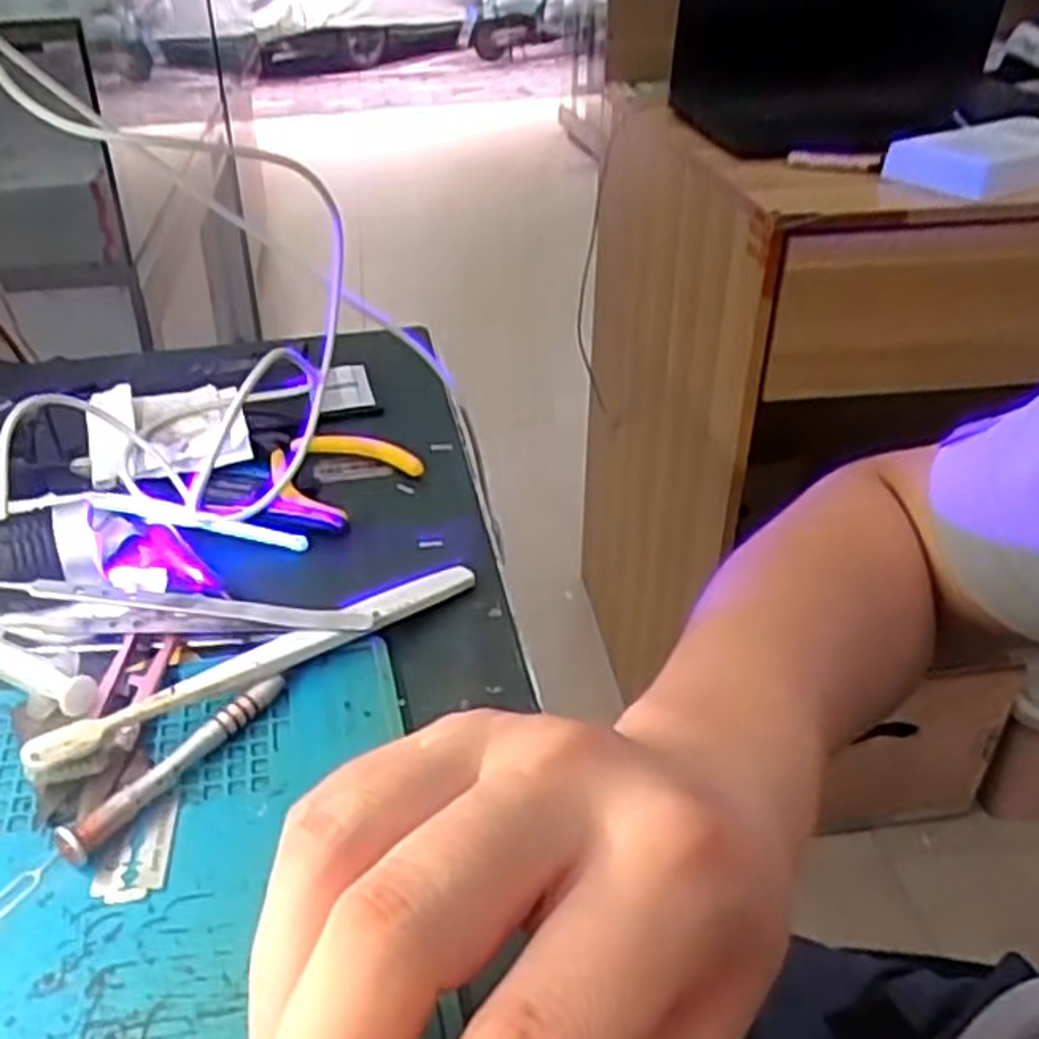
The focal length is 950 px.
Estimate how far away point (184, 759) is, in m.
0.318
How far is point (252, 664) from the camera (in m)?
0.347
